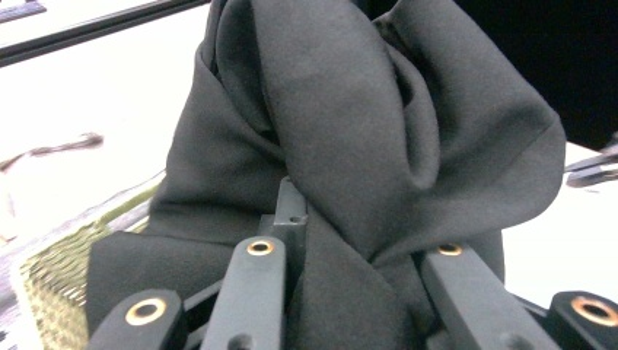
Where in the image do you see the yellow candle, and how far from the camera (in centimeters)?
I can't spot any yellow candle.
Please report the distance between the lens and the black garment seen at column 350, row 131. A rough figure will do.
7 centimetres.
